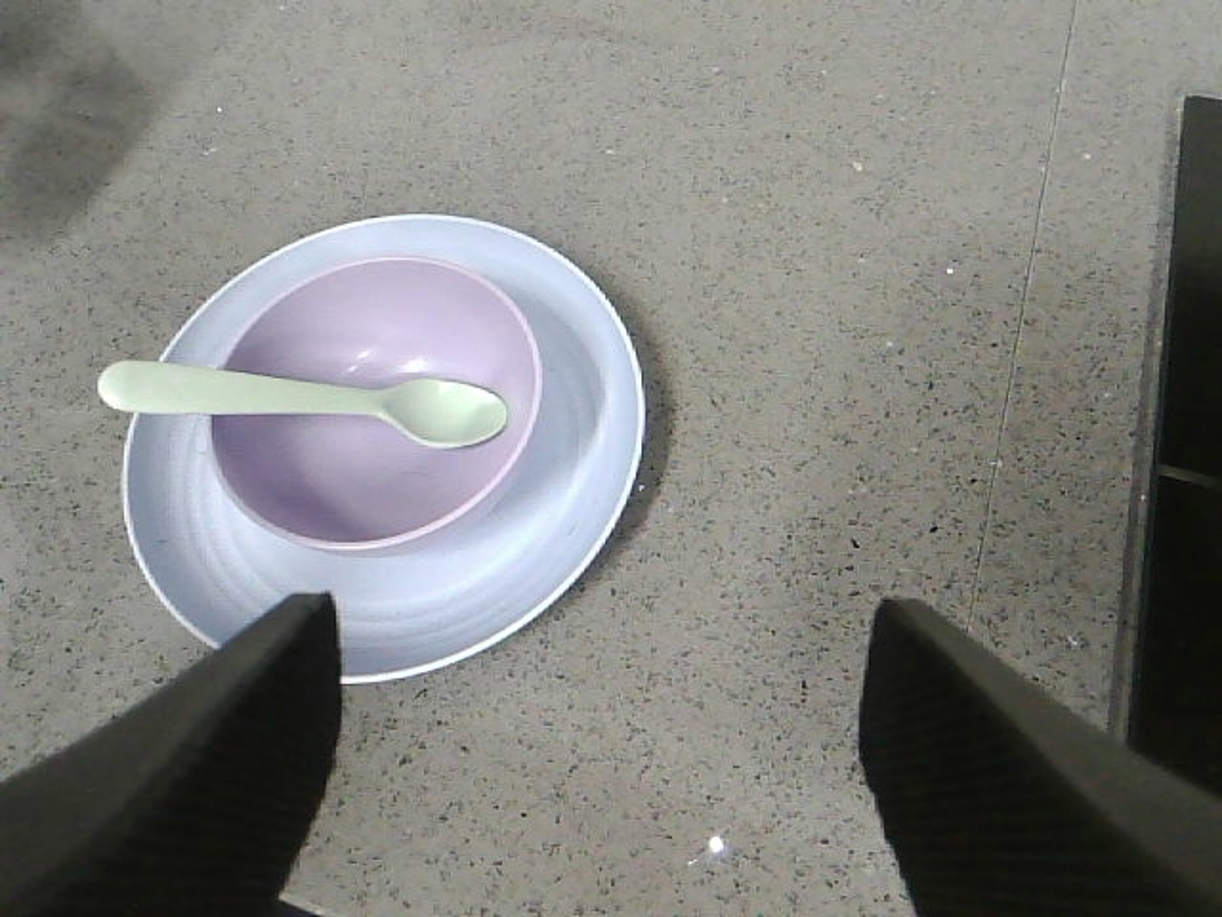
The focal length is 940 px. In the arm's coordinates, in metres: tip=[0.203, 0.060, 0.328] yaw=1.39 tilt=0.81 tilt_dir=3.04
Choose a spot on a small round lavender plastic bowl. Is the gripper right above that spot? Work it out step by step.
Small round lavender plastic bowl: at (346, 486)
Going straight down, the gripper lands at: (648, 801)
Offset right in the picture ≈ -0.126 m
Offset up in the picture ≈ 0.124 m
Picture right, in the arm's axes = (cos(yaw), sin(yaw)) = (cos(1.39), sin(1.39)) = (0.180, 0.984)
Picture up, in the arm's axes = (-sin(yaw), cos(yaw)) = (-0.984, 0.180)
Move = offset right · picture right + offset up · picture up = -0.126 · (0.180, 0.984) + 0.124 · (-0.984, 0.180) = (-0.145, -0.102) m
Goal = tip + move = (0.203, 0.060) + (-0.145, -0.102) = (0.058, -0.042) m
Length of the move = √((-0.145)² + (-0.102)²) = 0.177 m
Lined up (within 0.02 m)? 0.177 ≥ 0.02, so no
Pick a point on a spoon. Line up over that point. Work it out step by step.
Spoon: at (440, 411)
Going straight down, the gripper lands at: (648, 801)
Offset right in the picture ≈ -0.087 m
Offset up in the picture ≈ 0.156 m
Picture right, in the arm's axes = (cos(yaw), sin(yaw)) = (cos(1.39), sin(1.39)) = (0.180, 0.984)
Picture up, in the arm's axes = (-sin(yaw), cos(yaw)) = (-0.984, 0.180)
Move = offset right · picture right + offset up · picture up = -0.087 · (0.180, 0.984) + 0.156 · (-0.984, 0.180) = (-0.169, -0.058) m
Goal = tip + move = (0.203, 0.060) + (-0.169, -0.058) = (0.034, 0.002) m
Length of the move = √((-0.169)² + (-0.058)²) = 0.179 m
Lined up to begin with (within 0.02 m)? 0.179 ≥ 0.02, so no
